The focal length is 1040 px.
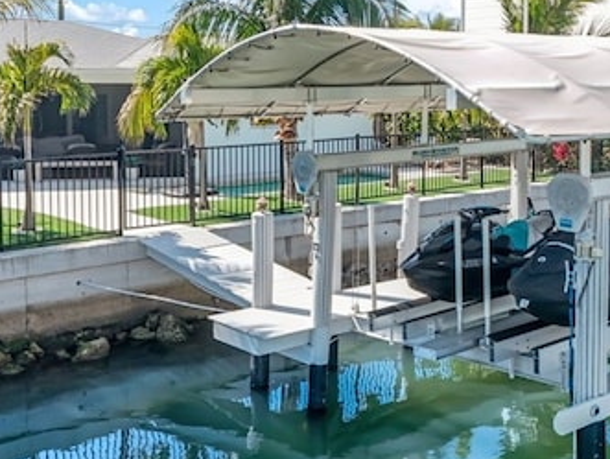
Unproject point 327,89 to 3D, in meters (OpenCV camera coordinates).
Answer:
(0.24, -1.52, 11.32)

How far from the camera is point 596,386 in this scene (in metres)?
7.84

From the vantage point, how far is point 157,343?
1356cm

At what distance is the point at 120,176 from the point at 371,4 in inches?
210

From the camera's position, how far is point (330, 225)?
10.1 m

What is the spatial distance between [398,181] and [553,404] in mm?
9867

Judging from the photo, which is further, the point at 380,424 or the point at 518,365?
the point at 380,424

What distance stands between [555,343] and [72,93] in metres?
8.84

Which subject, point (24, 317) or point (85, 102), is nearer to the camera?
point (24, 317)

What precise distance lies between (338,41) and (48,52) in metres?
6.60

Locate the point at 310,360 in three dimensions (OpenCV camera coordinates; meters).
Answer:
(0.06, 1.30, 10.34)

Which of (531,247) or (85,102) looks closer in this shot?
(531,247)

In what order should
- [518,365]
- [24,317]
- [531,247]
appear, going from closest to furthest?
1. [518,365]
2. [531,247]
3. [24,317]

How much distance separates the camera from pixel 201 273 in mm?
12468

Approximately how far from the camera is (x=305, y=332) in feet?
33.6

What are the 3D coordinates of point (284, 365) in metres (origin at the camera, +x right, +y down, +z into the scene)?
(-0.25, 1.69, 12.90)

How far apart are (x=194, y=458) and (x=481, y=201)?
388 inches

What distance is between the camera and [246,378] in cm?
1239

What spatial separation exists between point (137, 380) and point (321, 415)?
8.64ft

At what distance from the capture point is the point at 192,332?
14.0 meters

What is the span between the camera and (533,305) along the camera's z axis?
28.6 ft

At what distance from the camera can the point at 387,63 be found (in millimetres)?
10881

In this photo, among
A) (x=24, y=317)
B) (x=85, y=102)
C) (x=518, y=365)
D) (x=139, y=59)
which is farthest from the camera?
(x=139, y=59)
